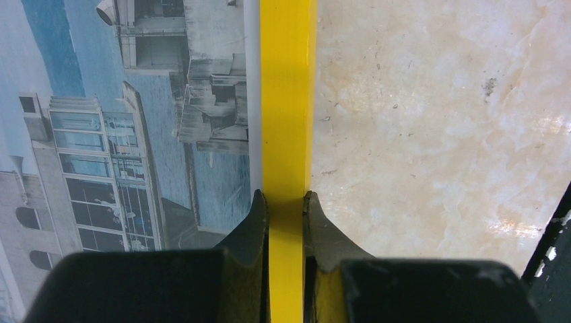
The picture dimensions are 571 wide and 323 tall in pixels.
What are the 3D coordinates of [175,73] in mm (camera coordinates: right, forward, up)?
(-73, 184, 56)

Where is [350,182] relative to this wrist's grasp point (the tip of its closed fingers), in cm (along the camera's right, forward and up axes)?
(4.4, 6.3, 0.4)

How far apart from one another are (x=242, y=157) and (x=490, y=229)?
7.61 inches

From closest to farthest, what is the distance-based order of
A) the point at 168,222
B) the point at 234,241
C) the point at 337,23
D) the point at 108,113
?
the point at 234,241 → the point at 337,23 → the point at 108,113 → the point at 168,222

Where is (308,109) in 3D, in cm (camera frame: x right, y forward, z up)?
(0.8, 12.0, 2.1)

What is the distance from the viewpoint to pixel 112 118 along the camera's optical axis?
0.201 metres

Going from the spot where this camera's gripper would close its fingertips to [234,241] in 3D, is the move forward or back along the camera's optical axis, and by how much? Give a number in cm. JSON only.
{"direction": "back", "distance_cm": 6.2}

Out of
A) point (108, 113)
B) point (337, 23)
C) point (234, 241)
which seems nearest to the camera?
point (234, 241)

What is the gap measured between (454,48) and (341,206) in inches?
5.08

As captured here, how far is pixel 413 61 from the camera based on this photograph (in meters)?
0.183

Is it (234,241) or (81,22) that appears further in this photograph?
(81,22)

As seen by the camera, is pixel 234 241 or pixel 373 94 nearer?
pixel 234 241

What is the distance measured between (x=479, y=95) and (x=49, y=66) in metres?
0.286

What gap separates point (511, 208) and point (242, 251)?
22.1 centimetres

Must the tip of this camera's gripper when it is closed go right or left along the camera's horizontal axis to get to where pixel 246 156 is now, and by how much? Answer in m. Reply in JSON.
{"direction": "left", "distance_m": 0.029}

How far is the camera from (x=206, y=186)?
206mm

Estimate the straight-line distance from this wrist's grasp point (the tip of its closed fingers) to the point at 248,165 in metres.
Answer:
0.057

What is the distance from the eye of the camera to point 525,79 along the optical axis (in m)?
0.183

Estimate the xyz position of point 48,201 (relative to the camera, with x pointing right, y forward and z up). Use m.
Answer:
(-0.191, 0.228, -0.032)

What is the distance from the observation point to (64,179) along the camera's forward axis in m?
0.220

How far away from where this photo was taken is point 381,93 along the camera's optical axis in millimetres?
191

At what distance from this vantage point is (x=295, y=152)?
123 millimetres

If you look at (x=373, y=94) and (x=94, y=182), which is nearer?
(x=373, y=94)

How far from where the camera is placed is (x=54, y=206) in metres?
0.229

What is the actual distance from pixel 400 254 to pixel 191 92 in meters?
0.196

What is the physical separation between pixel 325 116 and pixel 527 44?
0.130 meters

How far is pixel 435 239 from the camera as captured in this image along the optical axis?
0.734 feet
